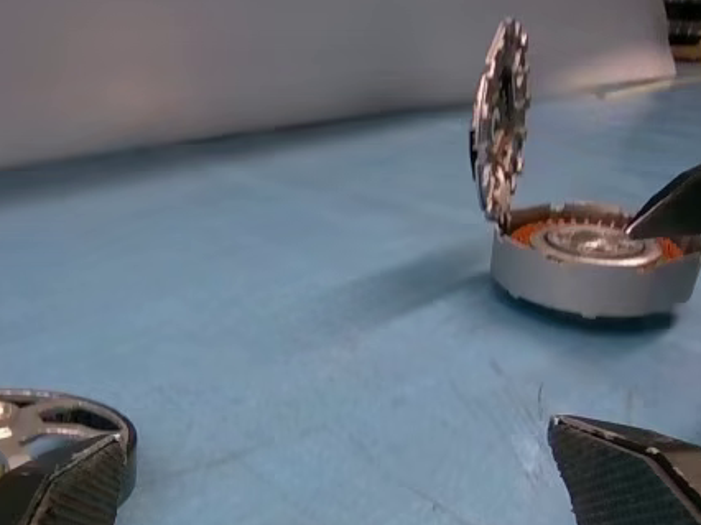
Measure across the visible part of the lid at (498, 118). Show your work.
True size ≈ 9.1 cm
Endpoints: (489, 218), (509, 18)
Apparent size = √((509 − 489)² + (218 − 18)²) = 201 px
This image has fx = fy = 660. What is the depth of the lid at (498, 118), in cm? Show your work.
Depth = focal length × true size / apparent size = 660 × 9.1 / 201 = 29.9 cm
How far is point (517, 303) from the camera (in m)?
0.329
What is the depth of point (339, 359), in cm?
27.9
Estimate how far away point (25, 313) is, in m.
0.320
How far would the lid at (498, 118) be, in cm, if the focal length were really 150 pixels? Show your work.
Depth = focal length × true size / apparent size = 150 × 9.1 / 201 = 6.8 cm
